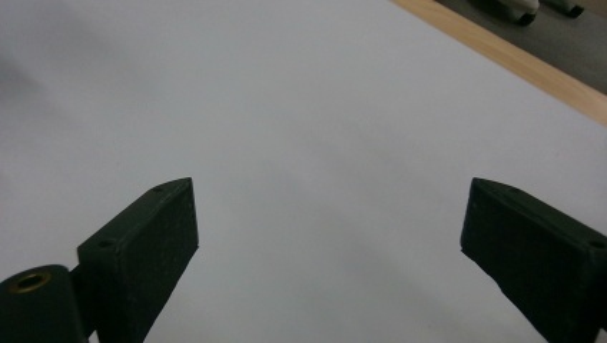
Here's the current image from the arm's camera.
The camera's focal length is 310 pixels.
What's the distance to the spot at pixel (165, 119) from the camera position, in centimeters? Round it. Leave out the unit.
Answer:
24
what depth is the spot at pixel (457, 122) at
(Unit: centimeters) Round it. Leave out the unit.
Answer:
27
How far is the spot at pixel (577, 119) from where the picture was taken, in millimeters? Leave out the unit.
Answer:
295
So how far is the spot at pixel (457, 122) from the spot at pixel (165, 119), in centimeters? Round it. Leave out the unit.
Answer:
24
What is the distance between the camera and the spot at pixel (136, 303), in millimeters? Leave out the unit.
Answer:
66
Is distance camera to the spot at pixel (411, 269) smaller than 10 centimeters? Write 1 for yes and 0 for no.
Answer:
0
